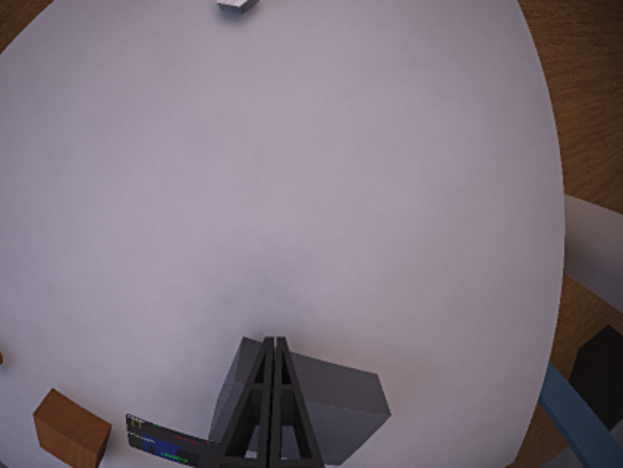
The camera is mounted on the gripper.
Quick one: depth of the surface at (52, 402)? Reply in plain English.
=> The depth is 13.9 centimetres.
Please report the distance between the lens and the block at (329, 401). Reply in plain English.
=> About 12.1 centimetres.
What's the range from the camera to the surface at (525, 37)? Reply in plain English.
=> The surface at (525, 37) sits about 10.3 centimetres away.
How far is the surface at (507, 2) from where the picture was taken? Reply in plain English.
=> Approximately 9.7 centimetres.
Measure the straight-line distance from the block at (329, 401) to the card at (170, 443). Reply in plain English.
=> I get 14.9 centimetres.
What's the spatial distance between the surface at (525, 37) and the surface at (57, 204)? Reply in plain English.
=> ~25.4 centimetres
